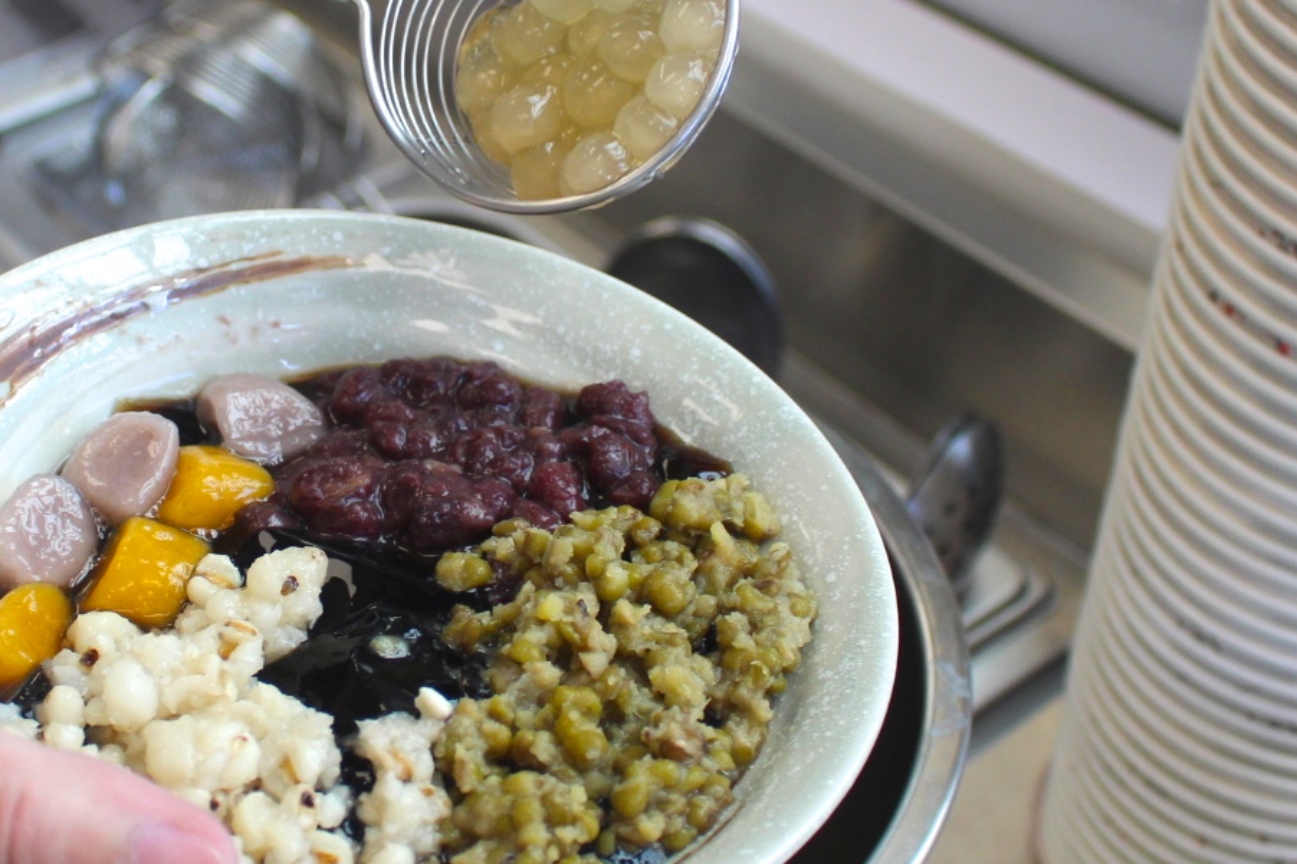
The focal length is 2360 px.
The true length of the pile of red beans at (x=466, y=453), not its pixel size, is 0.08 metres.
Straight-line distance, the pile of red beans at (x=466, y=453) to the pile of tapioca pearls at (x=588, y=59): 0.08 metres.
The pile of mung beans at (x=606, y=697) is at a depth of 0.37 metres.
